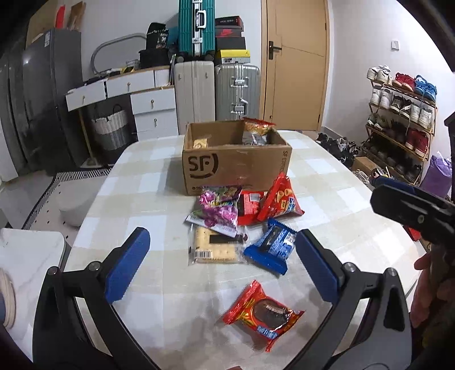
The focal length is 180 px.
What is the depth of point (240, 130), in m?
0.444
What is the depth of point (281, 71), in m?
1.757
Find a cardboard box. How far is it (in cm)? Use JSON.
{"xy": [228, 162], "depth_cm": 31.8}
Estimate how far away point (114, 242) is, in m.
0.256
